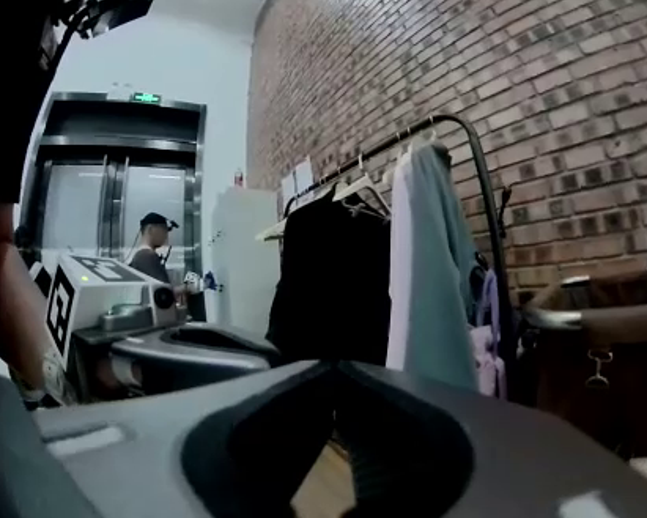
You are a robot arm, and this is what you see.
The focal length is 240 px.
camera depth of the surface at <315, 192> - 44.9 inches
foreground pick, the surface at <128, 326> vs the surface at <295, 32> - the surface at <128, 326>
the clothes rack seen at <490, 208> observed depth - 17.7 inches
